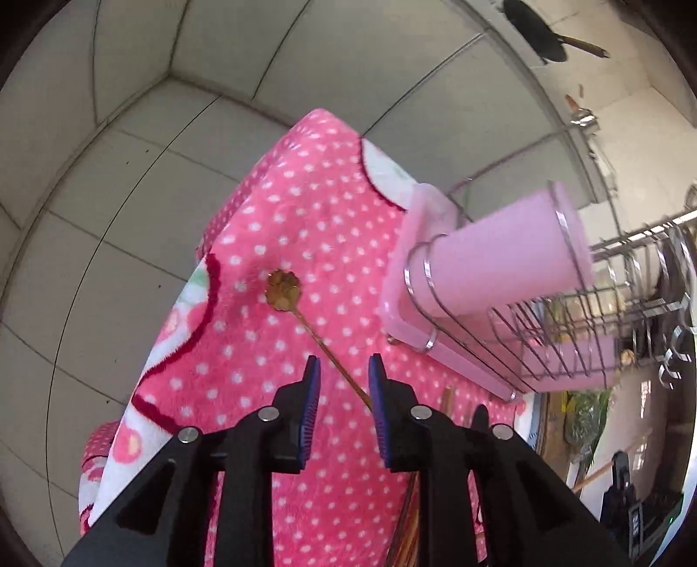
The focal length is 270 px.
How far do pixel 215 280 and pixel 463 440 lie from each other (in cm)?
15.3

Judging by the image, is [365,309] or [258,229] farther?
[365,309]

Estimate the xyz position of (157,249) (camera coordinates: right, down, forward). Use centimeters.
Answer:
(-45.7, -11.2, 53.2)

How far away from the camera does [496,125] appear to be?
1.999 ft

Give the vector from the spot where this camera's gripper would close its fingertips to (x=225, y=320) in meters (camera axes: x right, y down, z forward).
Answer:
(-0.073, -0.019, 0.021)

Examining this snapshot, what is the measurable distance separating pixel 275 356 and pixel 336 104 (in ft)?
2.720

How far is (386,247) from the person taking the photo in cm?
24.3

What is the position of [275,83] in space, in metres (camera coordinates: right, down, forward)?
(-0.222, -0.670, 0.637)

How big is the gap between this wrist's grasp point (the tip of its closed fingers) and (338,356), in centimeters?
6.5

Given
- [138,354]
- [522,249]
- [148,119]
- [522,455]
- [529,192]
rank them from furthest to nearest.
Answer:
[529,192] → [148,119] → [138,354] → [522,249] → [522,455]

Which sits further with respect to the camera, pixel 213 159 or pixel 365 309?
pixel 213 159

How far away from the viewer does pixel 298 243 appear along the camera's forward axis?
0.629 ft

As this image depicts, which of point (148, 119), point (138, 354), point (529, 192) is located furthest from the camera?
point (529, 192)

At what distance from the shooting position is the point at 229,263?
0.159 metres

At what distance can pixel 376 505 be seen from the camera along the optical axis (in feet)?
0.590

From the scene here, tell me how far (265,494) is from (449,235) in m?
0.176

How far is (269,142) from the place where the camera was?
2.527ft

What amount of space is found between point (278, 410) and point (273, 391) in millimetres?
87

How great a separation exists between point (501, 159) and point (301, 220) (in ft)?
2.841

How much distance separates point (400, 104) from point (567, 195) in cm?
76.4

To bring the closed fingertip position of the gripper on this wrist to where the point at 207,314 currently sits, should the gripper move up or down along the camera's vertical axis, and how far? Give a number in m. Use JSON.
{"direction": "up", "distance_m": 0.024}

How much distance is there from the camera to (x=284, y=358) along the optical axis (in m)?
0.171

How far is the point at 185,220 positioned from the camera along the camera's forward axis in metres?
0.583

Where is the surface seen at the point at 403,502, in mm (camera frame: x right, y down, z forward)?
(55, 195, 195)

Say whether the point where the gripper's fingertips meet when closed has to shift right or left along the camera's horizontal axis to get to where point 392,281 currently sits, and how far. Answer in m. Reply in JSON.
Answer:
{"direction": "right", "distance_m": 0.036}

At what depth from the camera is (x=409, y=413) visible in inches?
3.25

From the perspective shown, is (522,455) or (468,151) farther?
(468,151)
